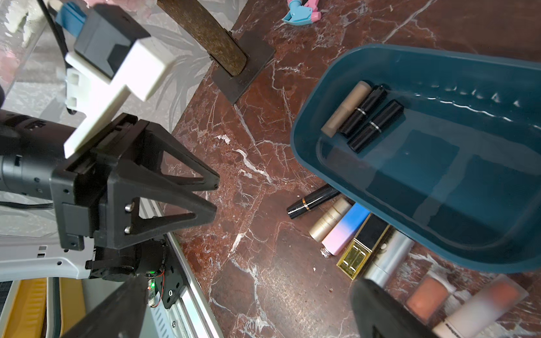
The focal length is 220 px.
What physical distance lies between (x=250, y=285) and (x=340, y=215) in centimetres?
17.7

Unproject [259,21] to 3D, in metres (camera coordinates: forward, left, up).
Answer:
(0.533, 0.031, 0.342)

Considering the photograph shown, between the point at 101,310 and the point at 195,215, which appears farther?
the point at 195,215

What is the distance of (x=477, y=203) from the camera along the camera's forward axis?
24.5 cm

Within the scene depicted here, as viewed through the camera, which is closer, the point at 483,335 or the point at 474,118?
the point at 483,335

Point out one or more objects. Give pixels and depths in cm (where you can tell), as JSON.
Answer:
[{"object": "teal storage box", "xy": [307, 156]}, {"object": "dark stand", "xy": [240, 68], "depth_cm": 49.9}]

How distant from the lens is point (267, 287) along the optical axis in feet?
1.100

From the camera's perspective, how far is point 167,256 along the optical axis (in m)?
0.457

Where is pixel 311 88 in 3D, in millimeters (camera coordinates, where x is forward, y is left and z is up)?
(395, -70, 133)

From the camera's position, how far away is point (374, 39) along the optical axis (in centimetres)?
35.8

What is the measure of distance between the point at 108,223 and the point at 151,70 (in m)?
0.102

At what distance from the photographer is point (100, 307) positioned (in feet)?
0.227

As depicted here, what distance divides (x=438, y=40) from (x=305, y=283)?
35.0 centimetres

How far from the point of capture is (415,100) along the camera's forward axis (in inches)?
11.82

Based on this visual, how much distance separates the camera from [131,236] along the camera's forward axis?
157 mm

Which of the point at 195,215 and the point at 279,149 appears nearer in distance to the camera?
the point at 195,215

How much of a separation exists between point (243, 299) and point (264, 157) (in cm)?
22.3

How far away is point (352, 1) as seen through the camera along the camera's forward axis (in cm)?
40.0
